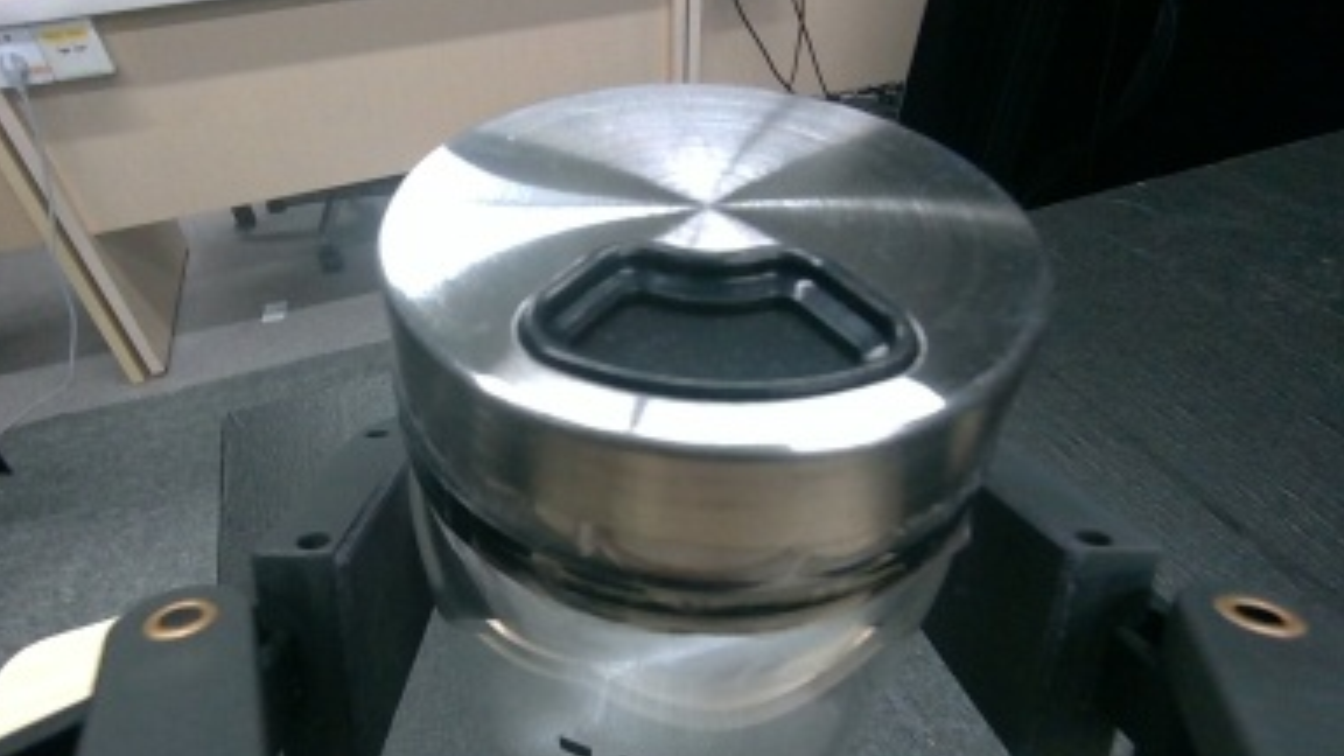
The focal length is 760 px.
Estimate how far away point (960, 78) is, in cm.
130.6
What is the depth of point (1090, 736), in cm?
7.5
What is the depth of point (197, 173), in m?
1.336
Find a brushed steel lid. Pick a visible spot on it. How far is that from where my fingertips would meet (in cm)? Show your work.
Where the fingertips would meet: at (669, 453), depth ≈ 11.4 cm
Brushed steel lid: at (715, 285), depth ≈ 6.5 cm
Forward = object depth − fingertip depth = 6.5 − 11.4 = -4.9 cm
Right of the fingertips ≈ 0.0 cm
Down from the fingertips ≈ -1.7 cm
Distance = √(forward² + right² + down²) = √((-4.9)² + 0.0² + (-1.7)²) = 5.2 cm
